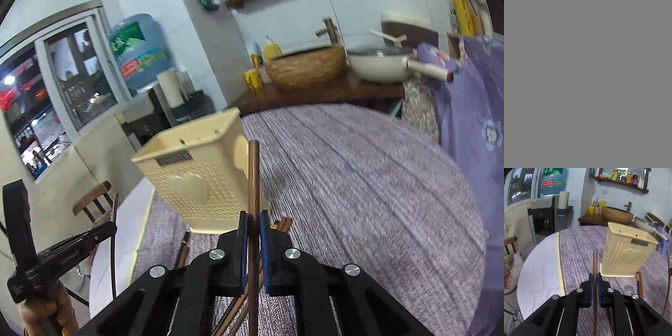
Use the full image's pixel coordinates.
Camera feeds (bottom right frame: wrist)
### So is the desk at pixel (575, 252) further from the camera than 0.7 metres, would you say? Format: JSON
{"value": false}

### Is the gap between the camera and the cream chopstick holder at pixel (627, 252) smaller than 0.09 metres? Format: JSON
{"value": false}

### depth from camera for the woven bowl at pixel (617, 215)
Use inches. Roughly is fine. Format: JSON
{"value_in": 26}

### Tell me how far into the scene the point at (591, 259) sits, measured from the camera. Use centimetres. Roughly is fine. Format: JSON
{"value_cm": 30}

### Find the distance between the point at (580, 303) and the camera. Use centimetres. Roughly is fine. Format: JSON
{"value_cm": 6}

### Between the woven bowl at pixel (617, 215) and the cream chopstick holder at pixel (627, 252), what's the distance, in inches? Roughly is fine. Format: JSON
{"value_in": 25}

